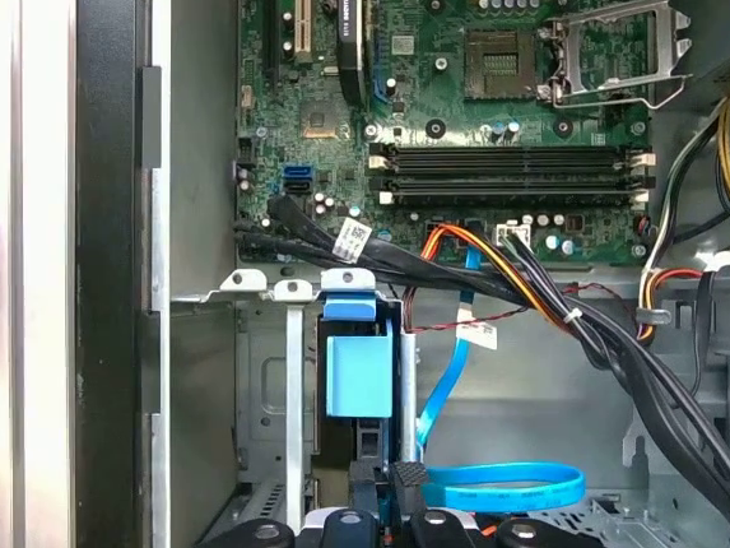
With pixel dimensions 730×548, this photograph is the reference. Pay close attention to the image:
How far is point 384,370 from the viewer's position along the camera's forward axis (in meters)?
0.163

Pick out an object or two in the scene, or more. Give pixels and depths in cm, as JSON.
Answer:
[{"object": "disk", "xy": [361, 386], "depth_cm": 16.2}, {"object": "drive cage", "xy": [271, 362], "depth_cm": 31.9}, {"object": "motherboard", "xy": [483, 107], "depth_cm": 30.5}]

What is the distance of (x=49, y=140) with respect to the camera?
33.3cm

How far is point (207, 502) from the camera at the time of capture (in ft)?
0.800

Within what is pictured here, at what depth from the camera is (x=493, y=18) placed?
0.306 m

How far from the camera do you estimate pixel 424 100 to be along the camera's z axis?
1.005 feet

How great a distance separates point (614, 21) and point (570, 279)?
149 millimetres

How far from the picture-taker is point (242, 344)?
31.8 cm

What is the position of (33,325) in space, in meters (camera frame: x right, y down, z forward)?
(-0.222, 0.035, 0.329)

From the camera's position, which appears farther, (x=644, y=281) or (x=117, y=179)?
(x=644, y=281)

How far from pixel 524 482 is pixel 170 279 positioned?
159 millimetres

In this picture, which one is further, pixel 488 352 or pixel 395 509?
pixel 488 352

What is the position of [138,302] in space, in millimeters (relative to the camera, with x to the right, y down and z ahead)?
(-68, 9, 150)

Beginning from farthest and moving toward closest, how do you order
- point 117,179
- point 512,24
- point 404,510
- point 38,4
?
point 38,4 → point 512,24 → point 117,179 → point 404,510

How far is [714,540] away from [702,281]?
12.8cm

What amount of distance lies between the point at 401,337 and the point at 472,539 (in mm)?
75

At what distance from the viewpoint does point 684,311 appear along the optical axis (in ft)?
0.837

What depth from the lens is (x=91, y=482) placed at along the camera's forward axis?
147mm
